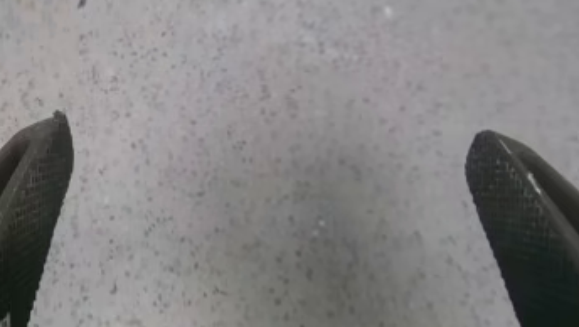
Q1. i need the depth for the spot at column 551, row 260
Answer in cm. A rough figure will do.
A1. The depth is 10 cm.

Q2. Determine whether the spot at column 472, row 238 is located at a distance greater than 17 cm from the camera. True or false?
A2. True

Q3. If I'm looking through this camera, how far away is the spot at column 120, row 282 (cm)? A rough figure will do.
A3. 30 cm or so.

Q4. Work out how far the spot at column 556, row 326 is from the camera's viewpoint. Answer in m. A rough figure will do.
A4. 0.10 m from the camera.

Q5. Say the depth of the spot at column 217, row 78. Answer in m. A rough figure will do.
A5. The camera is 0.36 m from the spot at column 217, row 78.

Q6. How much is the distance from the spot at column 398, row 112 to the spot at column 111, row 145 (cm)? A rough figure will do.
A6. I'd say 19 cm.

